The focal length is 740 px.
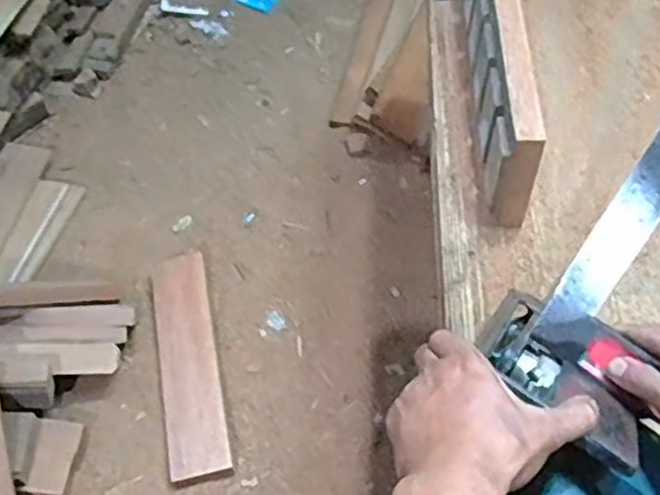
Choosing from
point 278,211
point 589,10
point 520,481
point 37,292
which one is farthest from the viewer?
point 278,211

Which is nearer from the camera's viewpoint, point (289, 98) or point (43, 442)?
point (43, 442)

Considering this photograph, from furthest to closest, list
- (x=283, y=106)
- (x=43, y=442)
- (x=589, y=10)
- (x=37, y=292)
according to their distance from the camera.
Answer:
(x=283, y=106), (x=37, y=292), (x=43, y=442), (x=589, y=10)

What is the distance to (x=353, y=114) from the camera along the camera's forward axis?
1746 mm

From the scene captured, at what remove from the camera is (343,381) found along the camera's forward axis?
138.5 cm

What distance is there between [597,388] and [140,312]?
1.088m

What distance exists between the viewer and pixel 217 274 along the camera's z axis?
1.554m

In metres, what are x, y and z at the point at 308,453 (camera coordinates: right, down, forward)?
(-0.039, 0.368, 1.327)

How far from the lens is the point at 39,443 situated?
1300 millimetres

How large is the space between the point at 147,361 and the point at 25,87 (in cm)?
78.7

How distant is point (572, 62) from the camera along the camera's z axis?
0.976 m

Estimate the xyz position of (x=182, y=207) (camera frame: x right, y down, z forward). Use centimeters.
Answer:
(-33.3, -9.1, 167.8)

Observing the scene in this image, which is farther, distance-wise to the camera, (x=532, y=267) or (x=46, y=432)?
(x=46, y=432)

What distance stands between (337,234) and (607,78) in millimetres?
730

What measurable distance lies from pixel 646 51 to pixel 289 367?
821 millimetres

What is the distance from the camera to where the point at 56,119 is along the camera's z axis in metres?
1.871

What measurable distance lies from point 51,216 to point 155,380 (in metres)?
0.512

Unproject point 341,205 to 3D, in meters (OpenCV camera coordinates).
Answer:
(0.026, -0.092, 1.614)

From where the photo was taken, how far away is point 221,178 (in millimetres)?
1720

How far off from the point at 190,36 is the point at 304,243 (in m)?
0.798

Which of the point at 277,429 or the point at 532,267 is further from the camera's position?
the point at 277,429

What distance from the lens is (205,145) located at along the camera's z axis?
1.790 meters

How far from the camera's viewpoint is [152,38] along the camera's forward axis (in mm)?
2047
